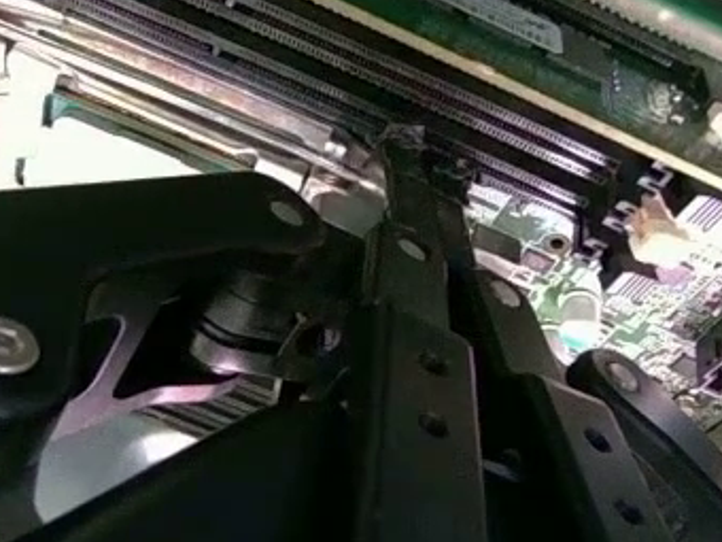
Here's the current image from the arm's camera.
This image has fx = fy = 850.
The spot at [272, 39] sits 14.3 cm from the camera.
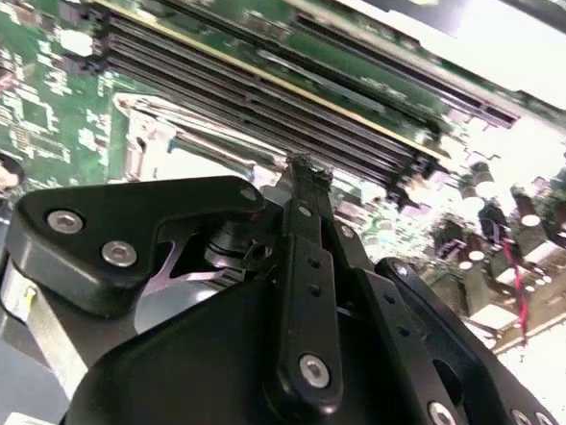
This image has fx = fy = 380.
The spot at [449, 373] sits 9.6 cm from the camera.
